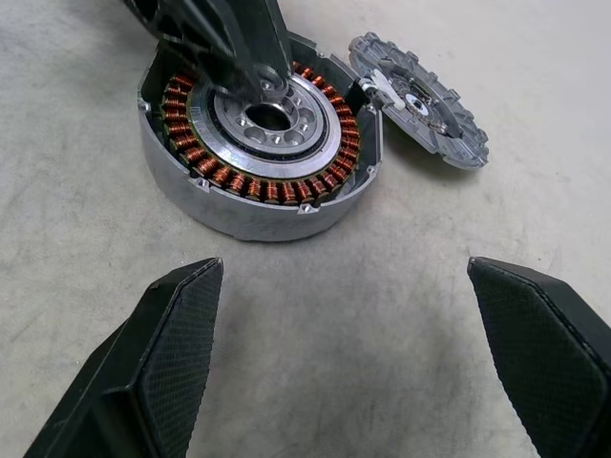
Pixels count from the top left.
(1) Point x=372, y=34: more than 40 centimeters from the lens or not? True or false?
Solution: false
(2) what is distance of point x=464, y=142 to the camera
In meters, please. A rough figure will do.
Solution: 0.17 meters
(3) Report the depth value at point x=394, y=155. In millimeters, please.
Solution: 171 millimeters
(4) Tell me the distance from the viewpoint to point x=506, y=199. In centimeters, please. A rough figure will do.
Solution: 19 centimeters
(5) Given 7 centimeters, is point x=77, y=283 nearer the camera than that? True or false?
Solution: false
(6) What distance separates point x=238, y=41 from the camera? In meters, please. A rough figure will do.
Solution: 0.11 meters
